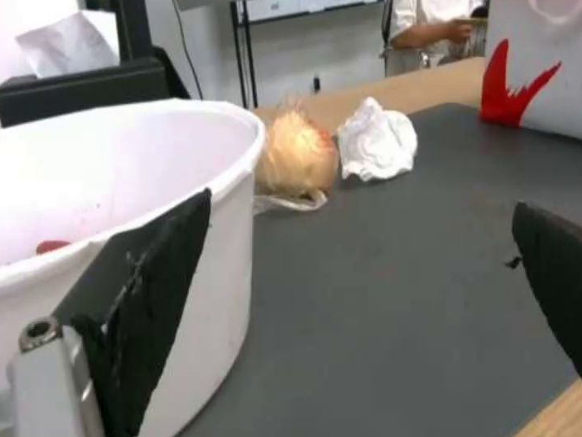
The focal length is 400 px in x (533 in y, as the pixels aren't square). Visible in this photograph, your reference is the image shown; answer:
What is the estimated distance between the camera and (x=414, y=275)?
0.271m

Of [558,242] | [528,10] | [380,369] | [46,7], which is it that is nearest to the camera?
[558,242]

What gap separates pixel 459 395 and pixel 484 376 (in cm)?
1.8

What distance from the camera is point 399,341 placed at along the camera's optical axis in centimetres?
22.4

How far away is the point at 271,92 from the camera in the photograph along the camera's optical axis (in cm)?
300.9

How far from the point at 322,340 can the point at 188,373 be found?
0.081m

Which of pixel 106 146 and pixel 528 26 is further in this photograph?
pixel 528 26

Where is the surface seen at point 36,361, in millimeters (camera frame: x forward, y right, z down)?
(72, -44, 18)

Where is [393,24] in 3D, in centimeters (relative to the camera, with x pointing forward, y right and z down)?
(212.0, 56.9, -80.1)

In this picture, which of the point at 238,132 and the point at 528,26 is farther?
the point at 528,26

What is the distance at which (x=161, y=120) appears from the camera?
1.030ft

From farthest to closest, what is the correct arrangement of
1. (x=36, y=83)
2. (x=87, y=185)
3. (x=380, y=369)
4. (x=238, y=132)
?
(x=36, y=83), (x=87, y=185), (x=238, y=132), (x=380, y=369)

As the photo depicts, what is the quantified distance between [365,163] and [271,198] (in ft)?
0.354

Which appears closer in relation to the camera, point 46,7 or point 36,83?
point 36,83

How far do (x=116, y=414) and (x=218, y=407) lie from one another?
0.131 metres

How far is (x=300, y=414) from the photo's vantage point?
0.640 feet

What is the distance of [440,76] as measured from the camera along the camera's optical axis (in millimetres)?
803

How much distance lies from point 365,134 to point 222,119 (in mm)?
202

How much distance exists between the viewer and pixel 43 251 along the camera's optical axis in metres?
0.298

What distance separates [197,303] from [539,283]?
13.5 cm

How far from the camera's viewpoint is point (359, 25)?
3138mm

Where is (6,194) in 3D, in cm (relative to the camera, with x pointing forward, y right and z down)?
(29.7, -20.0, -1.3)

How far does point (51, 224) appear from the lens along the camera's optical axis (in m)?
0.311
